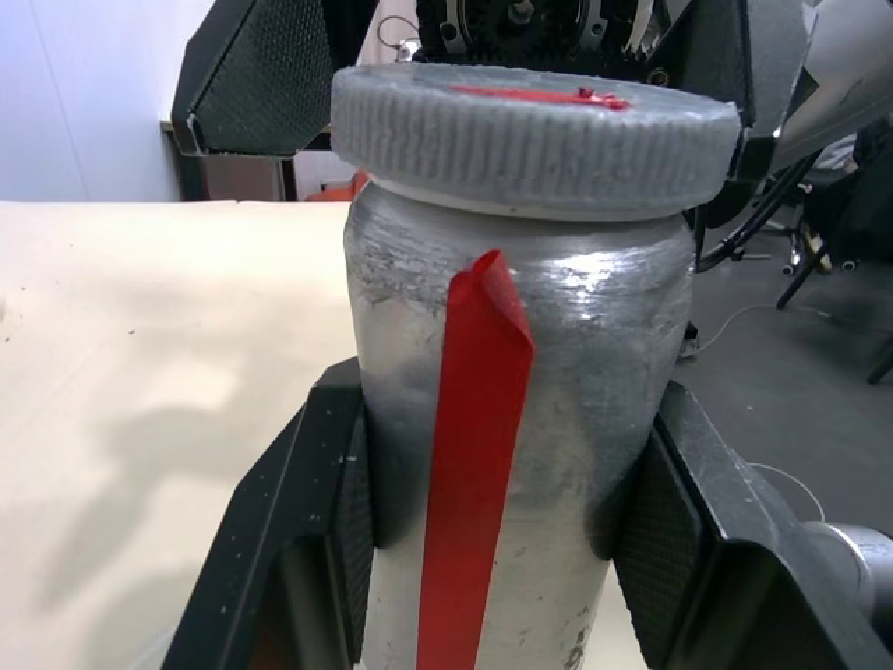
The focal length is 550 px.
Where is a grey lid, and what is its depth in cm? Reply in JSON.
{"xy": [438, 143], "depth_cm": 5.6}
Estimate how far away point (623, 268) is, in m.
0.060
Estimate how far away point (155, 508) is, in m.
0.277
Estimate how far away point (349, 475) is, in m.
0.065
